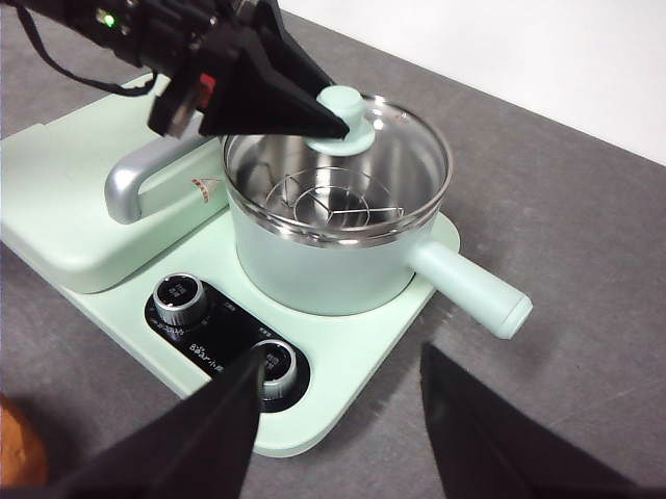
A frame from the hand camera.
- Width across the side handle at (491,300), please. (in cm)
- 3.0 centimeters
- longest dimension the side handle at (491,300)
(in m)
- 0.081 meters
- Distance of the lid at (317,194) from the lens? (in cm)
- 37.1 centimeters
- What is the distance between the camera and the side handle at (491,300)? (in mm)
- 290 millimeters
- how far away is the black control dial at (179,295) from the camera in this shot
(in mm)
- 319 millimeters
